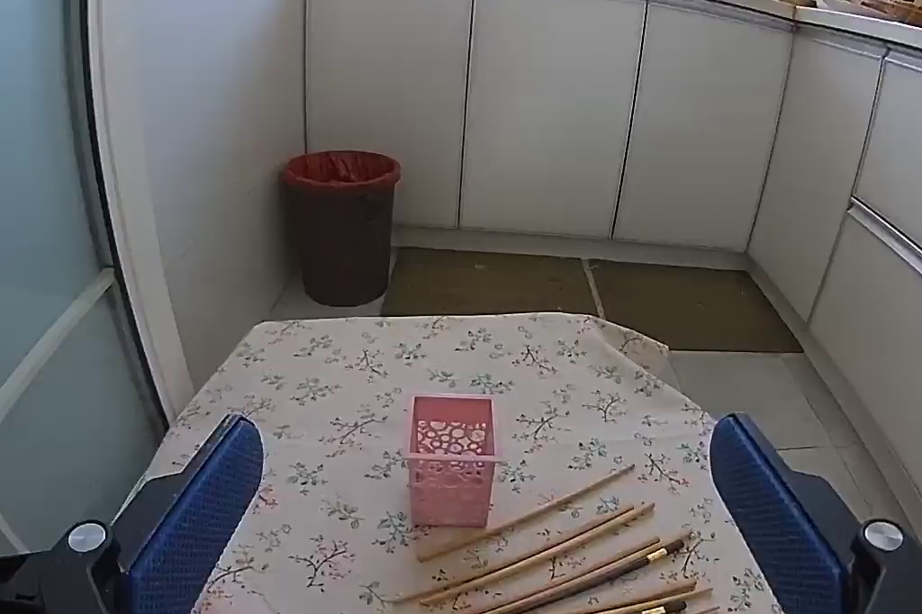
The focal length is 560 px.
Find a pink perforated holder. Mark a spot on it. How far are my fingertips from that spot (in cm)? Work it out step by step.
Where the fingertips would meet: at (489, 412), depth ≈ 13.1 cm
Pink perforated holder: at (452, 460), depth ≈ 40.5 cm
Forward = object depth - fingertip depth = 40.5 - 13.1 = 27.4 cm
Right of the fingertips ≈ -2.9 cm
Down from the fingertips ≈ 11.2 cm
Distance = sqrt(forward^2 + right^2 + down^2) = sqrt(27.4^2 + (-2.9)^2 + 11.2^2) = 29.7 cm
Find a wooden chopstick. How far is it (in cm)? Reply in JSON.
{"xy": [627, 468], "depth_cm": 52.3}
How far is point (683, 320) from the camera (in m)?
1.266
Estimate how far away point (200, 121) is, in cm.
77.4
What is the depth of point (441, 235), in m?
1.445
